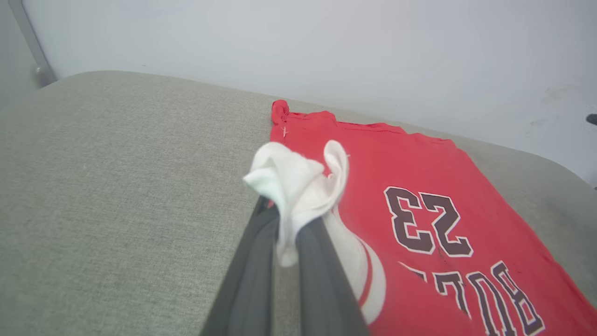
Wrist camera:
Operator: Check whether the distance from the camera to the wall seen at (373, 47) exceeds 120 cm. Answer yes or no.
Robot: no
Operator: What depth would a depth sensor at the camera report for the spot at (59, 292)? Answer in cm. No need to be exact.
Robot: 15 cm
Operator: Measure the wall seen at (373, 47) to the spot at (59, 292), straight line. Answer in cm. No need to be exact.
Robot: 64 cm
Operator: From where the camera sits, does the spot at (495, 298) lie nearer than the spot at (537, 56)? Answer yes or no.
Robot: yes
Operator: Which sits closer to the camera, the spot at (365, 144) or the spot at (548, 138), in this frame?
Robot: the spot at (365, 144)
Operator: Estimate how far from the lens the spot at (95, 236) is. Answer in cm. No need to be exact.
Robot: 18 cm
